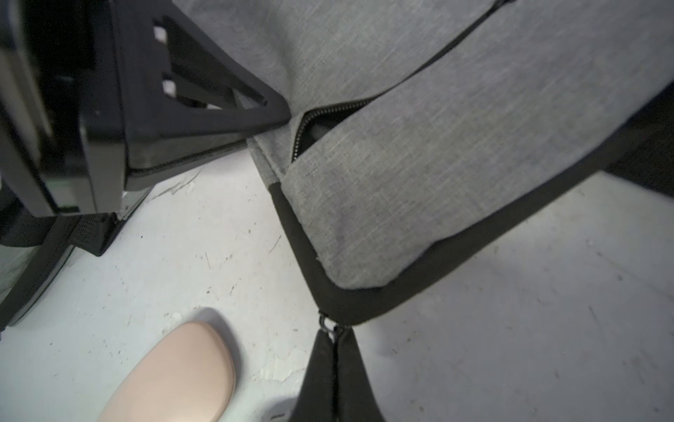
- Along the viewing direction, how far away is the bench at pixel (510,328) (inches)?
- 4.0 inches.
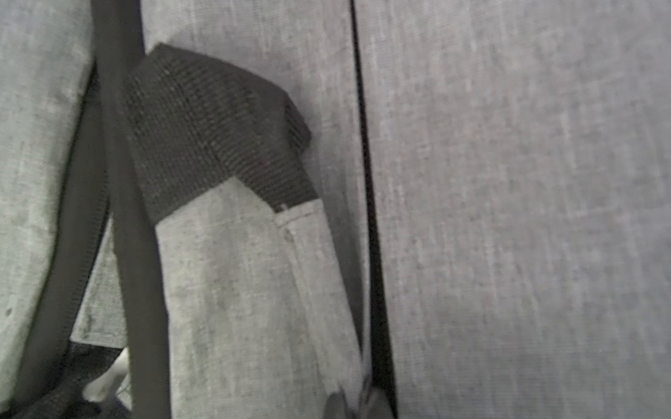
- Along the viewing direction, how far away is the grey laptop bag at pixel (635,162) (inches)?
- 3.0 inches.
